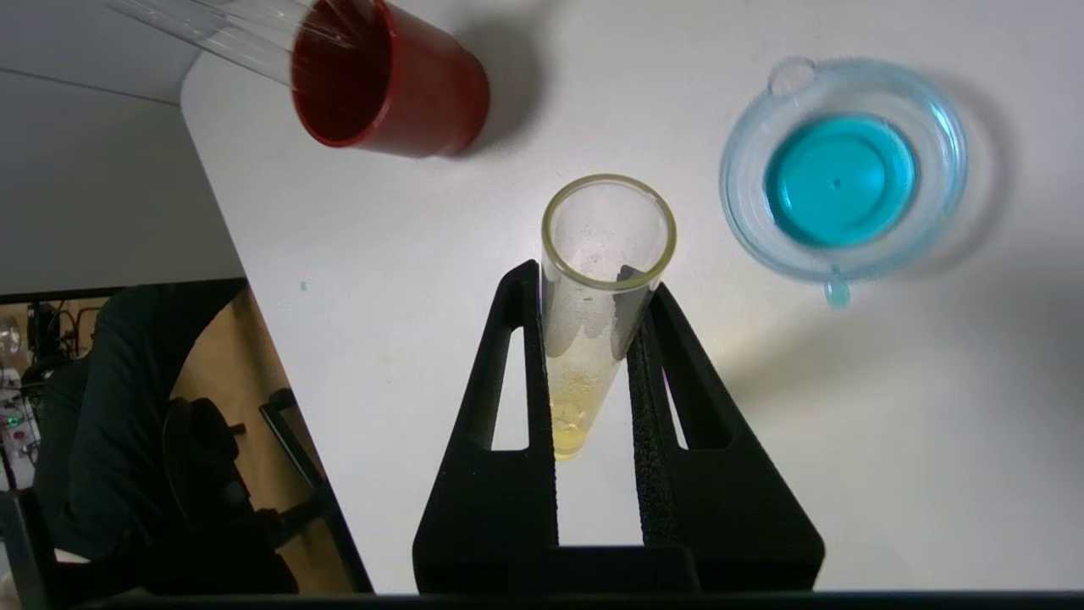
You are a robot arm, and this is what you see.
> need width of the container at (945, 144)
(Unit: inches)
Approximately 4.0 in.
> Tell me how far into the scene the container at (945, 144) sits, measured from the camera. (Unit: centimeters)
Approximately 23.4 cm.
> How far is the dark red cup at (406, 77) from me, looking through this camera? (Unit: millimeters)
Approximately 272 mm.
